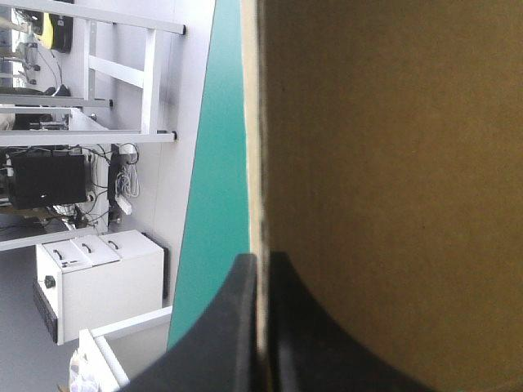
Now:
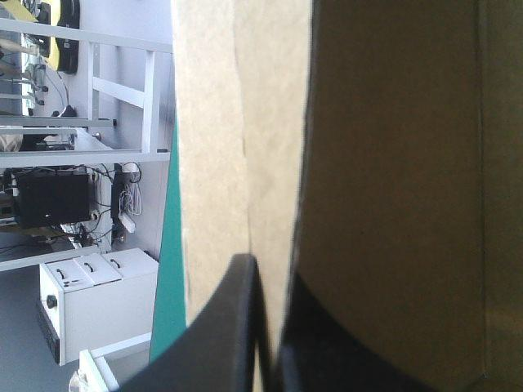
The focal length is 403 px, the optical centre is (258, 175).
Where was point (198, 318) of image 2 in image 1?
on the gripper
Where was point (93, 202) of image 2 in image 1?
[89, 183]
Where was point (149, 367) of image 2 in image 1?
on the gripper
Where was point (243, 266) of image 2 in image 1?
on the gripper
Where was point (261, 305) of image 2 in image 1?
on the gripper
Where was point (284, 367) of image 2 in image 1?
on the gripper
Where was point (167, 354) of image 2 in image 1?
on the gripper
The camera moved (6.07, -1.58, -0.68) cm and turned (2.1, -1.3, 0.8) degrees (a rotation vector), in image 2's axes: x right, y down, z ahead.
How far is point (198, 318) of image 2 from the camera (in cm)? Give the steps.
Match in image 1: it moves with the camera, so can't triangulate
Estimated depth ≈ 8.2 cm
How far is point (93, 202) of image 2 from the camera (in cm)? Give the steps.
Match in image 1: (89, 183)
Lens distortion: small
Without the rotation = (89, 183) rotated by (-2.1, 1.3, -0.8) degrees = (100, 200)
Parallax in x = 100 - 93 = 7 px, too small to triangulate
Estimated depth ≈ 342.4 cm
